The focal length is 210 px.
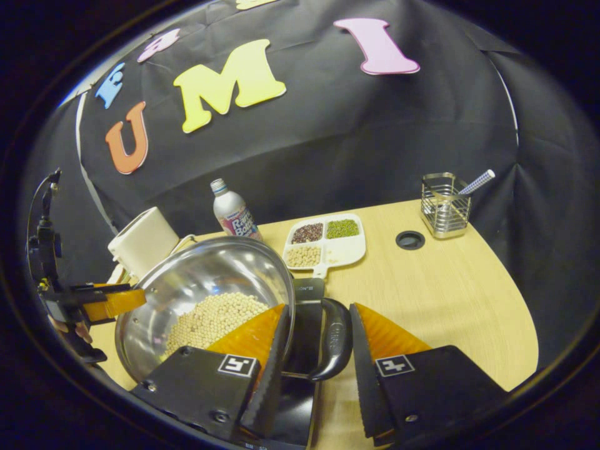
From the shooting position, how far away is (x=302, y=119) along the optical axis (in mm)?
466

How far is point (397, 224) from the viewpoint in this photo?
0.370 metres

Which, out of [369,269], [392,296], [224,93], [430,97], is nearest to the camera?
[392,296]

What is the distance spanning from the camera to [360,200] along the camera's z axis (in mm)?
579

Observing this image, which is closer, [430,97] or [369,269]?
[369,269]

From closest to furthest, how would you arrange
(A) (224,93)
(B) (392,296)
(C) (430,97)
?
1. (B) (392,296)
2. (C) (430,97)
3. (A) (224,93)

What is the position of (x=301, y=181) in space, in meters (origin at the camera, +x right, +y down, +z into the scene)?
(0.003, -0.143, 0.574)

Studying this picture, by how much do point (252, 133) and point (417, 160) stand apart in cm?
47.3

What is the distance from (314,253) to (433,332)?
0.252 metres

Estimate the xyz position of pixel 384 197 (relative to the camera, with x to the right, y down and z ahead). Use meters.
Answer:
(0.251, -0.094, 0.558)

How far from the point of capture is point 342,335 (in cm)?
10.6

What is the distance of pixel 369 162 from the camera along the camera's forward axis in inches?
19.87

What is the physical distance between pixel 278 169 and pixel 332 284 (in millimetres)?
408

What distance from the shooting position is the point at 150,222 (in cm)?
51.2

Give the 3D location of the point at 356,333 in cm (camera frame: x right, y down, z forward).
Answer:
(3.2, 7.3, 9.9)

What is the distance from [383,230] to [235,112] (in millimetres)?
534

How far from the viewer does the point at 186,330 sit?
0.682 feet

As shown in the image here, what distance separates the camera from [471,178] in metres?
0.434

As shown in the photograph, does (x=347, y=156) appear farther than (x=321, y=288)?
Yes

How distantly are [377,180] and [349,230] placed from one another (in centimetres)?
24.4

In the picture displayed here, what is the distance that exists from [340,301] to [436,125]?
54.2cm

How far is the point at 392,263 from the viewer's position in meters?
0.292

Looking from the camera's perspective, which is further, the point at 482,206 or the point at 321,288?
the point at 482,206
